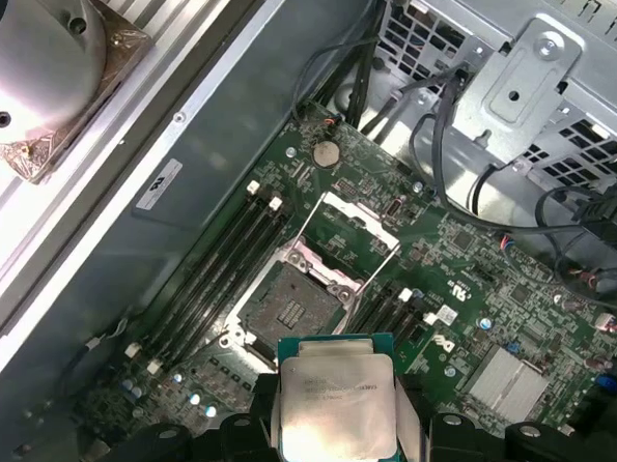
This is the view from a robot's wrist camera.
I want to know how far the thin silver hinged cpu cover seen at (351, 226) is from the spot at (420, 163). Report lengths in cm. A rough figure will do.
About 8 cm.
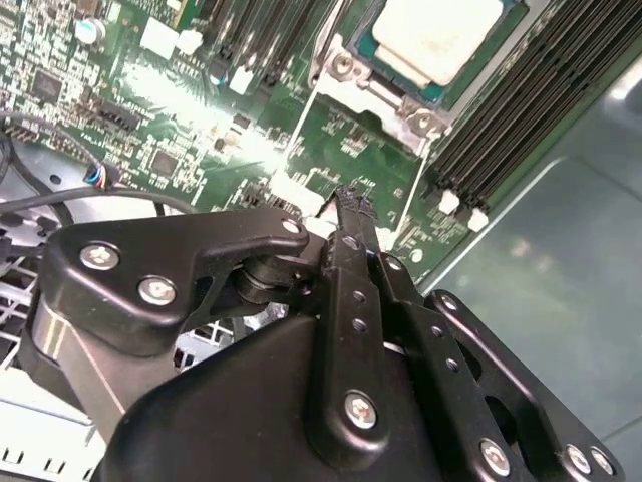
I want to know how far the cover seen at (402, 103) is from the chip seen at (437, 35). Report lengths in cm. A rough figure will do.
About 3 cm.
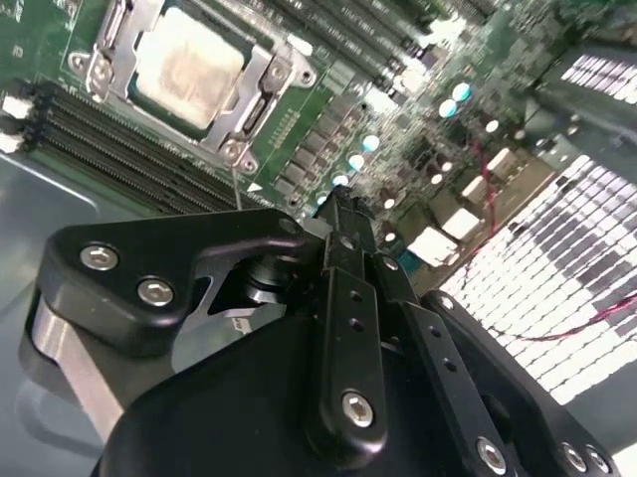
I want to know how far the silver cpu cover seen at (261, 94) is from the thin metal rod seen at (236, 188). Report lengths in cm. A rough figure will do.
About 5 cm.
